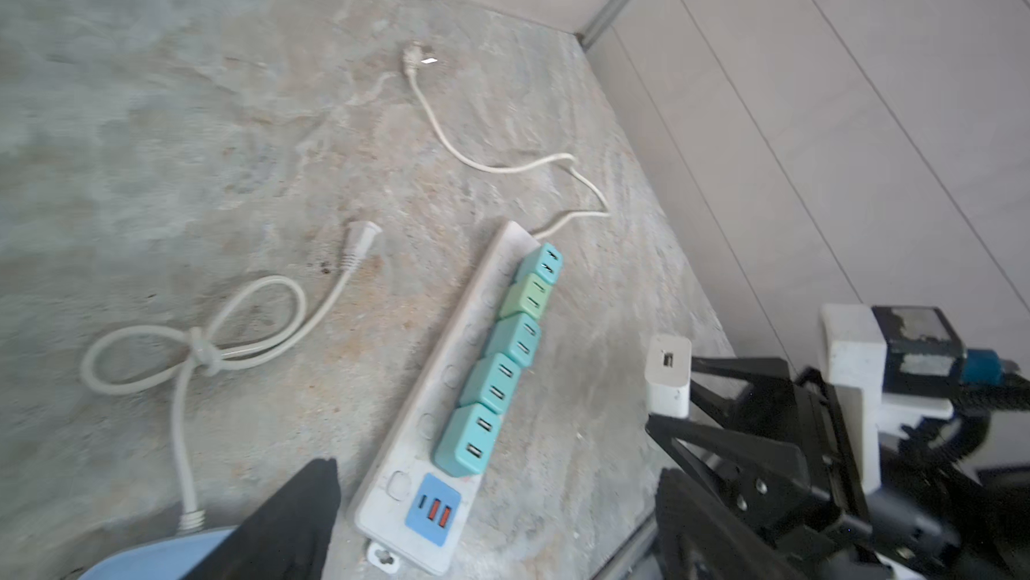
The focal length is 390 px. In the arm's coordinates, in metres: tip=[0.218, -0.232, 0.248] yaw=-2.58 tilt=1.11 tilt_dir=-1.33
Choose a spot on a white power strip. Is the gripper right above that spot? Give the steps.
White power strip: at (384, 501)
Spot straight below the gripper: (316, 492)
Error right in the picture ≈ 0.040 m
Error up in the picture ≈ -0.005 m
Picture right, in the arm's axes = (cos(yaw), sin(yaw)) = (cos(-2.58), sin(-2.58)) = (-0.846, -0.533)
Picture up, in the arm's axes = (-sin(yaw), cos(yaw)) = (0.533, -0.846)
Move = error right * picture right + error up * picture up = 0.040 * (-0.846, -0.533) + (-0.005) * (0.533, -0.846) = (-0.037, -0.017) m
Goal = tip + move = (0.218, -0.232) + (-0.037, -0.017) = (0.181, -0.249) m
Distance to move = sqrt((-0.037)^2 + (-0.017)^2) = 0.041 m
Lined up (within 0.02 m)? 0.041 >= 0.02, so no
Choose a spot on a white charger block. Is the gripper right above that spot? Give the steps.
White charger block: at (668, 350)
Spot straight below the gripper: (316, 492)
Error right in the picture ≈ 0.181 m
Error up in the picture ≈ 0.077 m
Picture right, in the arm's axes = (cos(yaw), sin(yaw)) = (cos(-2.58), sin(-2.58)) = (-0.846, -0.533)
Picture up, in the arm's axes = (-sin(yaw), cos(yaw)) = (0.533, -0.846)
Move = error right * picture right + error up * picture up = 0.181 * (-0.846, -0.533) + 0.077 * (0.533, -0.846) = (-0.112, -0.162) m
Goal = tip + move = (0.218, -0.232) + (-0.112, -0.162) = (0.106, -0.394) m
Distance to move = sqrt((-0.112)^2 + (-0.162)^2) = 0.197 m
Lined up (within 0.02 m)? 0.197 >= 0.02, so no
